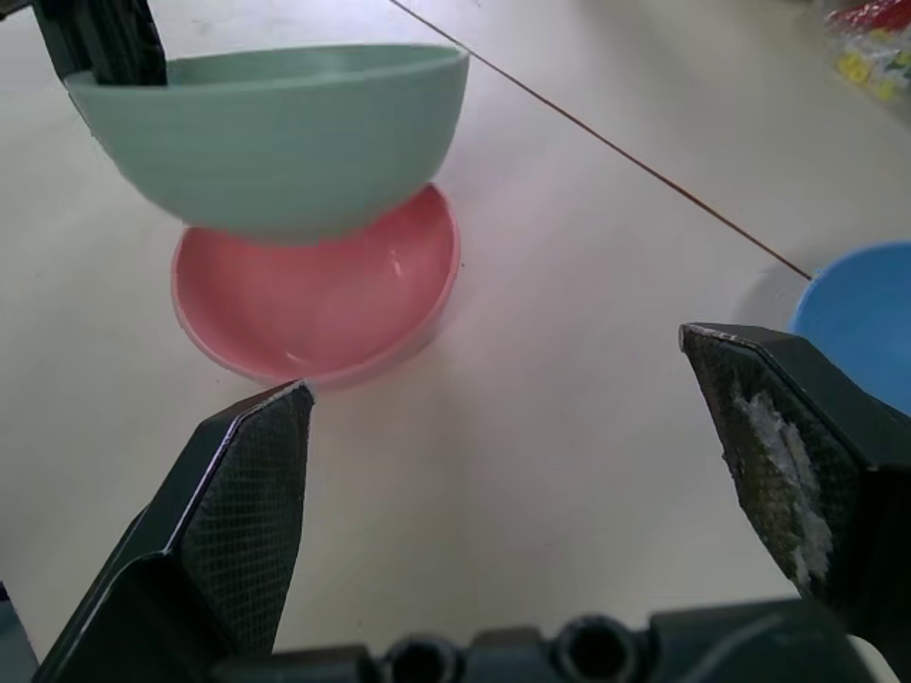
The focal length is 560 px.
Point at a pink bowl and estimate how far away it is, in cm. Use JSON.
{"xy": [328, 312], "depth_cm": 29.5}
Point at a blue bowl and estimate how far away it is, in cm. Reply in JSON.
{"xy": [851, 312], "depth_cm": 26.8}
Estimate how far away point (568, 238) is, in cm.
31.8
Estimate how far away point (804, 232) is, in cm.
31.5
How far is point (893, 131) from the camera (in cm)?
36.0
